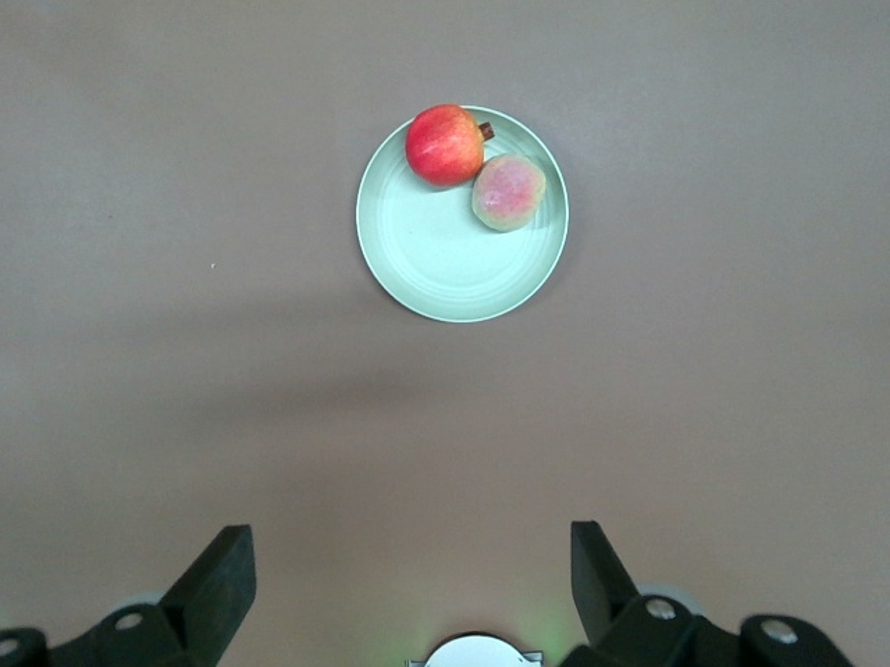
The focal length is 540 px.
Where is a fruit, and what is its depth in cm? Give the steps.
Location: (442, 142)
Edges: (409, 126), (481, 162)
Size in pixels = √((481 − 409)² + (162 − 126)²) = 80 px
True size ≈ 7.8 cm
Depth = focal length × true size ÷ size in pixels = 540 × 7.8 ÷ 80 = 52.6 cm
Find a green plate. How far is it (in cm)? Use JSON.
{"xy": [452, 270], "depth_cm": 59.8}
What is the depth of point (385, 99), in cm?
56.4
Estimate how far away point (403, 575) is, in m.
0.692
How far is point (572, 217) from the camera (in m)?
0.588
